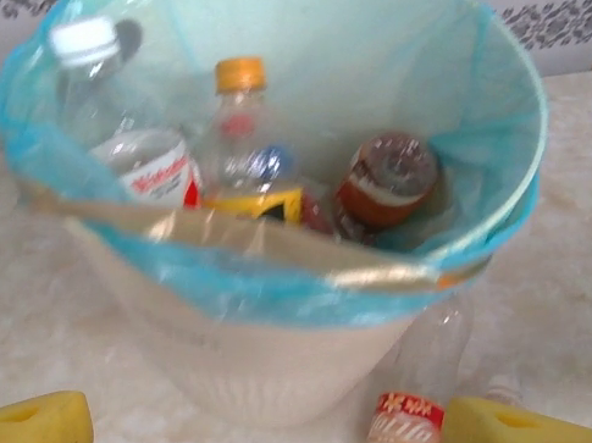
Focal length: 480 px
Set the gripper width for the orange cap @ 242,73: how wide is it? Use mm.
18 millimeters
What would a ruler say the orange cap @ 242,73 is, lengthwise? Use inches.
1.1 inches
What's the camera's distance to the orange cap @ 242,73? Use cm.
28.2 centimeters
